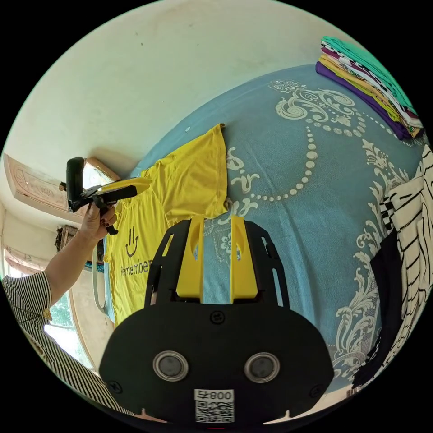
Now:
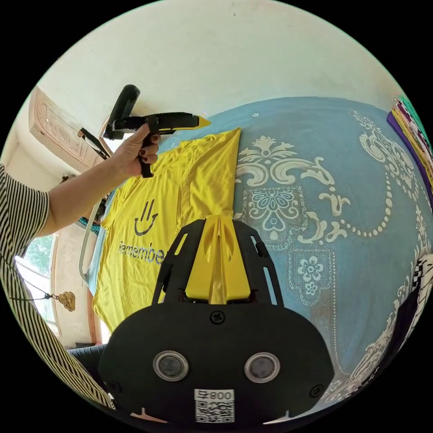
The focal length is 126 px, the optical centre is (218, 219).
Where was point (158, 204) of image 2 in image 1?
[137, 228]
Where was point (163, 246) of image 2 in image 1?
[146, 258]
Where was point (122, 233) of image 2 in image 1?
[120, 260]
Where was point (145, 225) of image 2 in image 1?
[132, 247]
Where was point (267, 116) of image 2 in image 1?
[196, 126]
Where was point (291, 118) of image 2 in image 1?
[213, 120]
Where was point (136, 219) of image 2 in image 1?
[126, 245]
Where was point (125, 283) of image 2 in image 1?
[131, 297]
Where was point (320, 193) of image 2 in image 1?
[233, 179]
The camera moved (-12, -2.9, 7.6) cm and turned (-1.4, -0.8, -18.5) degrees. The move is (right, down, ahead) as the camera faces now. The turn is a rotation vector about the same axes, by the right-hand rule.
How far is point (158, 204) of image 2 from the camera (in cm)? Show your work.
In image 1: (137, 228)
Lens distortion: too large to triangulate
Depth ≈ 36.5 cm
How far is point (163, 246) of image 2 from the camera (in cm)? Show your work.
In image 1: (146, 258)
Lens distortion: too large to triangulate
Depth ≈ 28.8 cm
